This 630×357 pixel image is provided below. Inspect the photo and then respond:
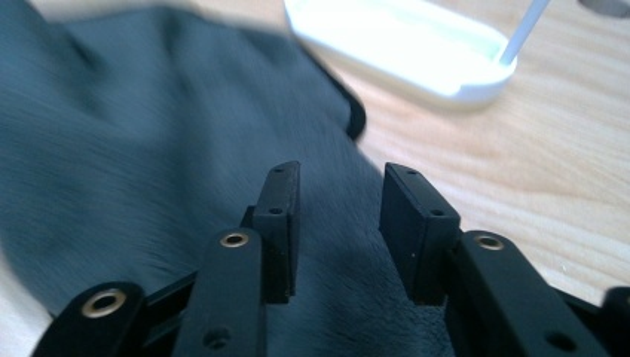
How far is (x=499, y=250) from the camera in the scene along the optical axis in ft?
0.225

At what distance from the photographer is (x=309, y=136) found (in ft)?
0.594

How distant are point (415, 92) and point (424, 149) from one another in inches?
1.75

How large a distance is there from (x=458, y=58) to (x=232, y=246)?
0.212m

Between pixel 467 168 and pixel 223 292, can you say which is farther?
pixel 467 168

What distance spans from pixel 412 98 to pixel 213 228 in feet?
0.490

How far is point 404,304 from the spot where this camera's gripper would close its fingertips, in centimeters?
4.6

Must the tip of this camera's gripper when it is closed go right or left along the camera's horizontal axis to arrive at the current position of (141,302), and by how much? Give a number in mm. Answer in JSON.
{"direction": "left", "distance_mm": 41}

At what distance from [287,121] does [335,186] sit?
0.050 metres

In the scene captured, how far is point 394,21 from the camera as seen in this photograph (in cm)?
24.1

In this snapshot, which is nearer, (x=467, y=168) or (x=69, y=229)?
(x=69, y=229)

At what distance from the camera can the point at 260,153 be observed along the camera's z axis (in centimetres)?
17.2

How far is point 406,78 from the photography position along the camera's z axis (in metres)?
0.206

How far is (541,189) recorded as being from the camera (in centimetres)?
17.4

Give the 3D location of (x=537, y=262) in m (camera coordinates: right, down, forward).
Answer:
(0.105, 0.039, 0.151)

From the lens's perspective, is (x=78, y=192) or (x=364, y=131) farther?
(x=364, y=131)

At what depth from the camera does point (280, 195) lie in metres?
0.086

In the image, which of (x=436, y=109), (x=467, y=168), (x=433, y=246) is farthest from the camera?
(x=436, y=109)

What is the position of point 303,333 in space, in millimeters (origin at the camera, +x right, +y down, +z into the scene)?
(-3, 54, 113)

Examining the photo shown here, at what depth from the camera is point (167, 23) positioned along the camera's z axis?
0.223 metres

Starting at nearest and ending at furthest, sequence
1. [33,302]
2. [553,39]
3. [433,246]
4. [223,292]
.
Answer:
1. [223,292]
2. [433,246]
3. [33,302]
4. [553,39]

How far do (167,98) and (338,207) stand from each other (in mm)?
117

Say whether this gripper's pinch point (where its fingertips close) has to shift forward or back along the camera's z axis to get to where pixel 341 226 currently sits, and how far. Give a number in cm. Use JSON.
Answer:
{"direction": "forward", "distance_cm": 3.6}

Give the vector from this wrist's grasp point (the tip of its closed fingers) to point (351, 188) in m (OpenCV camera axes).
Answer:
(0.010, -0.004, 0.051)

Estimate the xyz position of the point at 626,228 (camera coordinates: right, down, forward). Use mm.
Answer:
(159, 25, 163)

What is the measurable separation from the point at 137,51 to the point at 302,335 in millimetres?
196

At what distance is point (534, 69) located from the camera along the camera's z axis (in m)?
0.238
